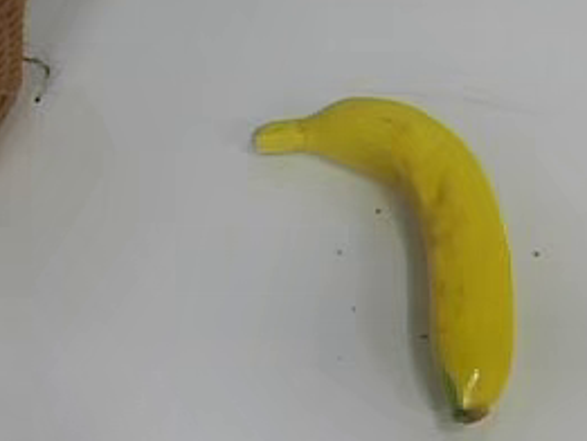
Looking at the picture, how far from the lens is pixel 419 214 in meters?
0.489

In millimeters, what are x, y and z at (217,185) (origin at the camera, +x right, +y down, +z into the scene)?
(-33, -15, 530)

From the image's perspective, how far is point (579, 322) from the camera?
46.0 cm

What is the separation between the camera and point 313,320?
1.568 ft

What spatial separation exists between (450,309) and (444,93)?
0.141 metres

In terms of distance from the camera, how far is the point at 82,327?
492 millimetres

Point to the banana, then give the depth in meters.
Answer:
(441, 239), 0.465 meters

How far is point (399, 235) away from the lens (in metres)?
0.499

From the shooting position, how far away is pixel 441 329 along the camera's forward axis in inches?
17.47

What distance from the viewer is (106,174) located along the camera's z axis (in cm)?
54.1

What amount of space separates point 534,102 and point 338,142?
9.5 cm

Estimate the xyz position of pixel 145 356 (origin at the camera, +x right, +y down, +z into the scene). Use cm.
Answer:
(-5.9, 5.5, 47.8)

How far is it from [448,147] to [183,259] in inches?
4.85

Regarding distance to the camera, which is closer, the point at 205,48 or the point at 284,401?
the point at 284,401

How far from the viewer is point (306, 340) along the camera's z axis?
1.551ft

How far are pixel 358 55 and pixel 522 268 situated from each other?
0.149 metres
